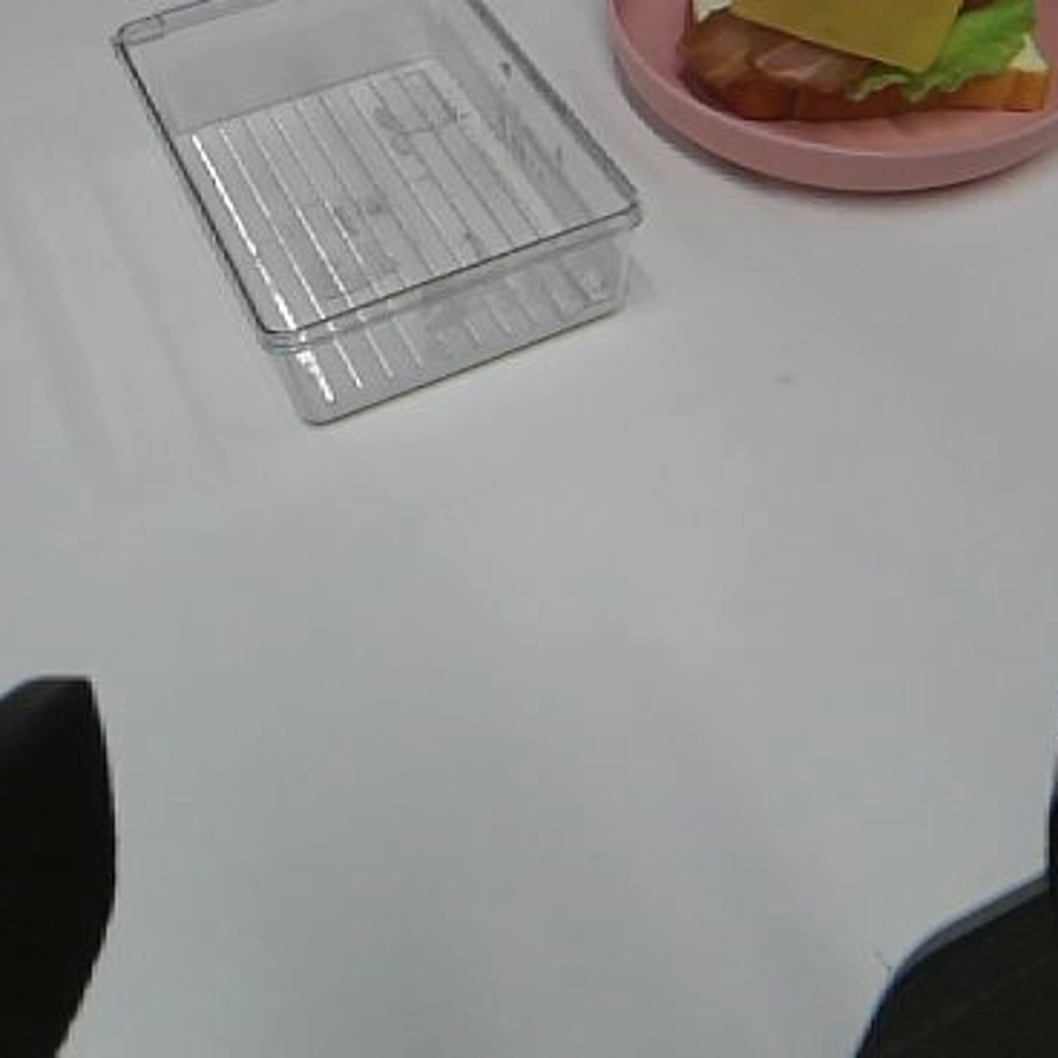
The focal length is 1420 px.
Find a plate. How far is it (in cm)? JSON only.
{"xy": [918, 150], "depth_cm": 51.7}
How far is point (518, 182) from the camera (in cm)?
54.8
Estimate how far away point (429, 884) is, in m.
0.368
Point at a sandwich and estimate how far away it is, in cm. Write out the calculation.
Location: (866, 15)
Opposite edges: (689, 21), (1037, 4)
Apparent span = sqrt((1037 - 689)**2 + (21 - 4)**2) = 348 px
True span ~ 13.6 cm
Depth = focal length * true span / apparent span = 1420 * 13.6 / 348 = 55.5 cm
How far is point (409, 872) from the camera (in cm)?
37.0
